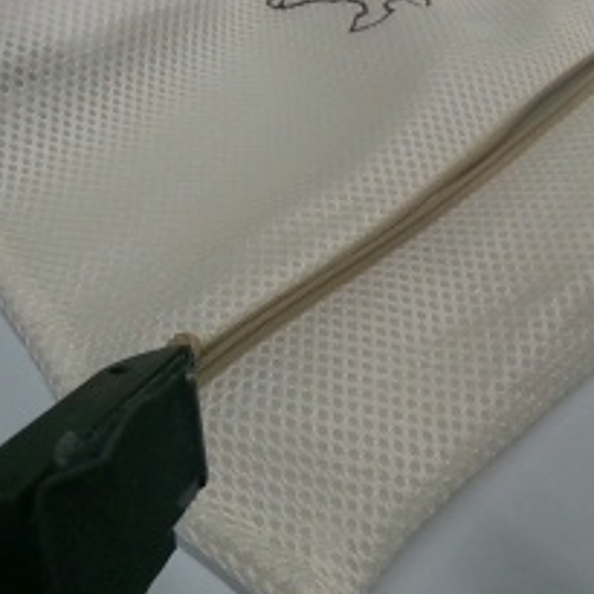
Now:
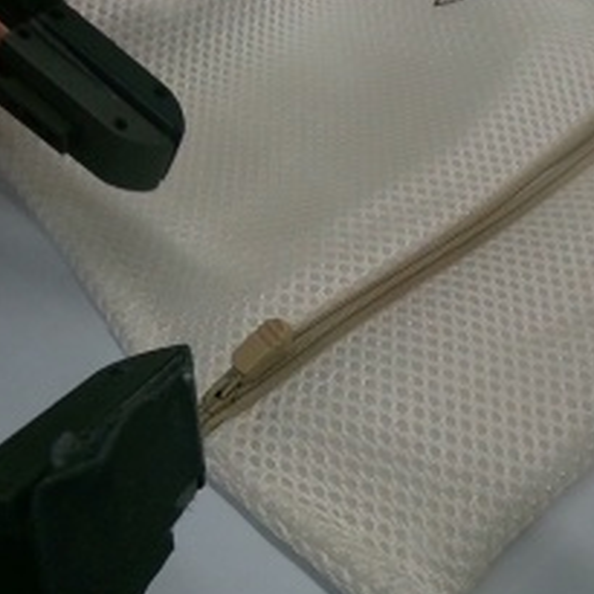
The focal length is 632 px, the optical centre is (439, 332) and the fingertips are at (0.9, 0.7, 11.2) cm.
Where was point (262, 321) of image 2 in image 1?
[172, 335]
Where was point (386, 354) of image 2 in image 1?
[293, 362]
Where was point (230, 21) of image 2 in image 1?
[152, 54]
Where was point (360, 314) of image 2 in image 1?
[270, 324]
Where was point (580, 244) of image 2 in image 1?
[482, 249]
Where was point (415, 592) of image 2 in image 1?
[315, 585]
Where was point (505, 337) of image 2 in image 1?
[408, 340]
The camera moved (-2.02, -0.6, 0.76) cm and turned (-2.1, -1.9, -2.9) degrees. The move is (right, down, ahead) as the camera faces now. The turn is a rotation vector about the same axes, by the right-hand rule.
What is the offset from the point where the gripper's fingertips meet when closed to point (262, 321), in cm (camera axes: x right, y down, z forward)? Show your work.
In image 1: (172, 335)
Lens distortion: small
Corrected for the turn = (172, 335) rotated by (2.1, 1.9, 2.9) degrees = (197, 299)
Parallax in x = 197 − 262 = -65 px
Pixels from centre = 197 − 439 = -242 px
Depth = (focal length × move right − pixels from centre × move ahead) ÷ parallax = (632 × (-2.02) − (-242) × 0.76) ÷ (-65) = (-1276.64 − (-183.92)) ÷ (-65) = -1092.72 ÷ (-65) = 16.8 cm
Right of the camera = (x − centre x) × depth ÷ focal length = (262 − 439) × 16.8 ÷ 632 = -4.7 cm
Down from the camera = (y − centre y) × depth ÷ focal length = (321 − 332) × 16.8 ÷ 632 = -0.3 cm
From the fingertips = (right, down, depth) − fingertips = (-4.7, -0.3, 16.8) − (0.9, 0.7, 11.2) = (-5.6, -1.0, 5.6) cm
Would the fingertips close on that exact spot? no
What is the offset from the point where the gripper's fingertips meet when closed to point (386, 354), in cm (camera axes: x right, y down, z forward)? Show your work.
In image 1: (293, 362)
Lens distortion: small
Corrected for the turn = (293, 362) rotated by (2.1, 1.9, 2.9) degrees = (314, 332)
Parallax in x = 314 − 386 = -72 px
Pixels from centre = 314 − 439 = -125 px
Depth = (focal length × move right − pixels from centre × move ahead) ÷ parallax = (632 × (-2.02) − (-125) × 0.76) ÷ (-72) = (-1276.64 − (-95)) ÷ (-72) = -1181.64 ÷ (-72) = 16.4 cm
Right of the camera = (x − centre x) × depth ÷ focal length = (386 − 439) × 16.4 ÷ 632 = -1.4 cm
Down from the camera = (y − centre y) × depth ÷ focal length = (354 − 332) × 16.4 ÷ 632 = 0.6 cm
From the fingertips = (right, down, depth) − fingertips = (-1.4, 0.6, 16.4) − (0.9, 0.7, 11.2) = (-2.3, -0.1, 5.2) cm
Would the fingertips close on that exact spot? no
